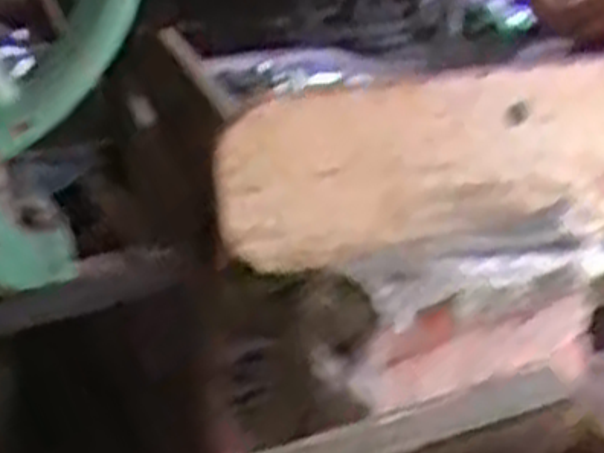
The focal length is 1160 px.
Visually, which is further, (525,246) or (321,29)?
(321,29)

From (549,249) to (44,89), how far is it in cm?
43.6

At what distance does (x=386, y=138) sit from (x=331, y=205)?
0.230 ft

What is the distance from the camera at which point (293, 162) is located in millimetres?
926

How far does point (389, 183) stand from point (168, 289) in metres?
0.205

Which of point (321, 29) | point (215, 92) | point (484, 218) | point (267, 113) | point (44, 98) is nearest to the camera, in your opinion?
point (44, 98)

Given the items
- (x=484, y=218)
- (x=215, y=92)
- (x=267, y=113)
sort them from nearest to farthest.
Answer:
1. (x=267, y=113)
2. (x=484, y=218)
3. (x=215, y=92)

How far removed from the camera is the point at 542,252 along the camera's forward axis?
38.34 inches

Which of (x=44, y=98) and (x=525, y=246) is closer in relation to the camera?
(x=44, y=98)

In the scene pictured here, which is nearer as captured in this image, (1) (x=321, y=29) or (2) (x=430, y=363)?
(2) (x=430, y=363)

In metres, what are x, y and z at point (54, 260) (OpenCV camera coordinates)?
(-0.192, 0.026, 0.902)

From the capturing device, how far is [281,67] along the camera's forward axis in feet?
4.022

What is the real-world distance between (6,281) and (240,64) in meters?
0.419

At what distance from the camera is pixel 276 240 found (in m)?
0.956

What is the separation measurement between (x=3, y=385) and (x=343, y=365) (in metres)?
0.321

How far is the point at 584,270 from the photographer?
1.011 meters

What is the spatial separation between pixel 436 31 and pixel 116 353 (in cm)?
61.0

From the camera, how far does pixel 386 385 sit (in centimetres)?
95.7

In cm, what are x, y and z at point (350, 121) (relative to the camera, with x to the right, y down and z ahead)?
(3.8, -8.4, 93.0)

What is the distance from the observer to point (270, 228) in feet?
3.108

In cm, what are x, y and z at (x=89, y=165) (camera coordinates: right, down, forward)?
(-20.4, -5.9, 111.9)

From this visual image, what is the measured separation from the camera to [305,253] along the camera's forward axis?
0.979m

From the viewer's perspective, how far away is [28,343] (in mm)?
945
